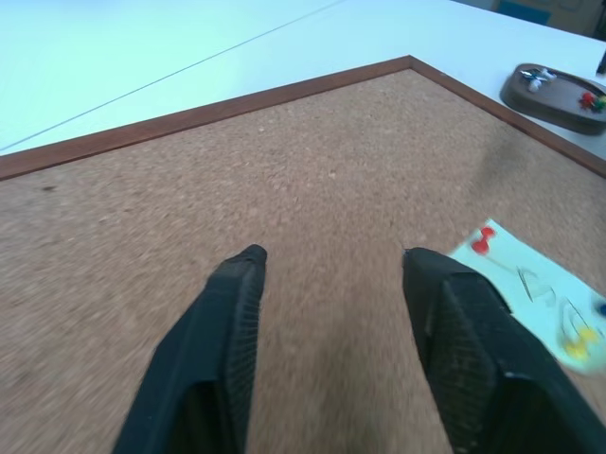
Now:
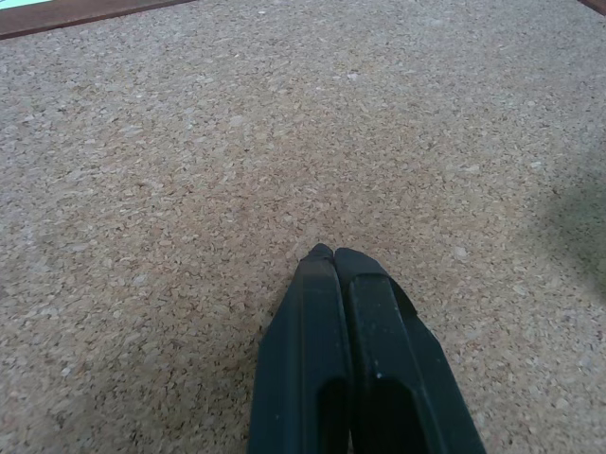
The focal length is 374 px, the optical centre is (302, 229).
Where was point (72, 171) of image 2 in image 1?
[141, 254]
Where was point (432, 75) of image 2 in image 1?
[388, 171]
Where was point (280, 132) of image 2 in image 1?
[286, 219]
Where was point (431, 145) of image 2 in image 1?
[392, 223]
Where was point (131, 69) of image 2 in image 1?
[172, 177]
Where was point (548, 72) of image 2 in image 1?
[469, 165]
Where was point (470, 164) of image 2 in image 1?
[420, 235]
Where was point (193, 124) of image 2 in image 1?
[223, 216]
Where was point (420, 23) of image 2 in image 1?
[376, 133]
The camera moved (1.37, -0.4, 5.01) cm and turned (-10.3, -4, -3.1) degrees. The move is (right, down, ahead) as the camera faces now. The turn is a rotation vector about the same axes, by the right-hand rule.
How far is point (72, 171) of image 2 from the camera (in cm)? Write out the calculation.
Match in image 1: (141, 254)
Lens distortion: small
Corrected for the turn = (141, 254) rotated by (10.3, 4, 3.1) degrees = (171, 179)
Disparity in x = 171 - 72 = 99 px
Pixels from centre = 171 - 302 = -131 px
Depth = (focal length * move right - pixels from centre * move ahead) / disparity = (374 * 1.37 - (-131) * 5.01) / 99 = (512.38 - (-656.31)) / 99 = 1168.69 / 99 = 11.8 cm
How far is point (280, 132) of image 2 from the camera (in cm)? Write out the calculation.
Match in image 1: (286, 219)
Lens distortion: small
Corrected for the turn = (286, 219) rotated by (10.3, 4, 3.1) degrees = (315, 151)
Disparity in x = 315 - 280 = 35 px
Pixels from centre = 315 - 302 = 13 px
Depth = (focal length * move right - pixels from centre * move ahead) / disparity = (374 * 1.37 - 13 * 5.01) / 35 = (512.38 - 65.13) / 35 = 447.25 / 35 = 12.8 cm
